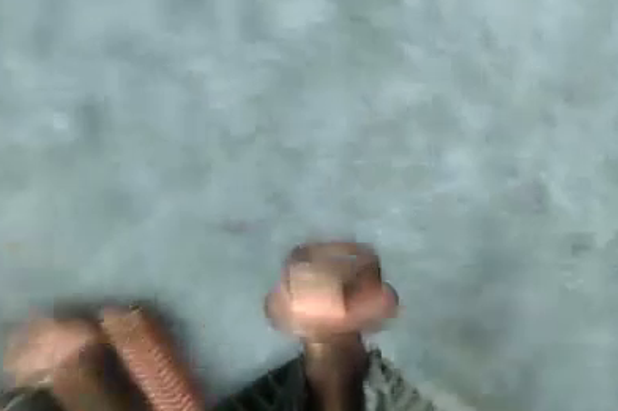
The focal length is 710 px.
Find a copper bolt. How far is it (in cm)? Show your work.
Pixel: (137, 334)
Edges: (131, 377), (175, 350)
Size in pixels = √((175 − 131)² + (377 − 350)²) = 52 px
Real size ≈ 1.0 cm
Distance = focal length × real size / size in pixels = 710 × 1.0 / 52 = 13.7 cm
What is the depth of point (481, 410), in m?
0.152
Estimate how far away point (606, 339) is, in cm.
14.3
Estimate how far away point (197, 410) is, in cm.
15.3
